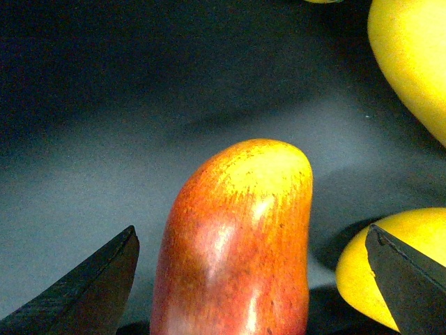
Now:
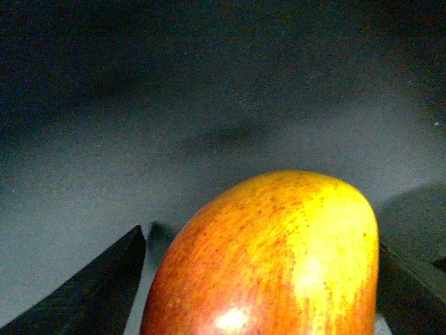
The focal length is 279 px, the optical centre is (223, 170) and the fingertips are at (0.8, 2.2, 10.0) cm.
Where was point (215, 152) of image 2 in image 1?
[213, 133]
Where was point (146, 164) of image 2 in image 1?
[161, 142]
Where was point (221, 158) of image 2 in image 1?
[217, 137]
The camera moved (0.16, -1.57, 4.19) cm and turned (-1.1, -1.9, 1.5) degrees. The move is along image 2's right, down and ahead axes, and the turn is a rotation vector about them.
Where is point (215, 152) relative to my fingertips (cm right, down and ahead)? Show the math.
In image 1: (213, 133)
Lens distortion: small
With the camera's turn undone = (213, 133) rotated by (1.1, 1.9, -1.5) degrees = (221, 128)
Parallax in y = 128 − 152 = -24 px
Pixels from centre = 128 − 170 = -42 px
Depth = (focal length × move down − pixels from centre × move ahead) ÷ parallax = (279 × (-1.57) − (-42) × 4.19) ÷ (-24) = (-438.03 − (-175.98)) ÷ (-24) = -262.05 ÷ (-24) = 10.9 cm
Right of the camera = (x − centre x) × depth ÷ focal length = (215 − 223) × 10.9 ÷ 279 = -0.3 cm
Down from the camera = (y − centre y) × depth ÷ focal length = (152 − 170) × 10.9 ÷ 279 = -0.7 cm
Offset = (right, down, depth) − fingertips = (-0.3, -0.7, 10.9) − (0.8, 2.2, 10.0) = (-1.1, -2.9, 0.9) cm
Between the fingers? no
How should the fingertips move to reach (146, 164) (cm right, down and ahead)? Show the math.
In image 1: (161, 142)
Lens distortion: small
With the camera's turn undone = (161, 142) rotated by (1.1, 1.9, -1.5) degrees = (170, 138)
Parallax in y = 138 − 164 = -26 px
Pixels from centre = 138 − 170 = -32 px
Depth = (focal length × move down − pixels from centre × move ahead) ÷ parallax = (279 × (-1.57) − (-32) × 4.19) ÷ (-26) = (-438.03 − (-134.08)) ÷ (-26) = -303.95 ÷ (-26) = 11.7 cm
Right of the camera = (x − centre x) × depth ÷ focal length = (146 − 223) × 11.7 ÷ 279 = -3.2 cm
Down from the camera = (y − centre y) × depth ÷ focal length = (164 − 170) × 11.7 ÷ 279 = -0.3 cm
Offset = (right, down, depth) − fingertips = (-3.2, -0.3, 11.7) − (0.8, 2.2, 10.0) = (-4.0, -2.5, 1.7) cm
Between the fingers? no
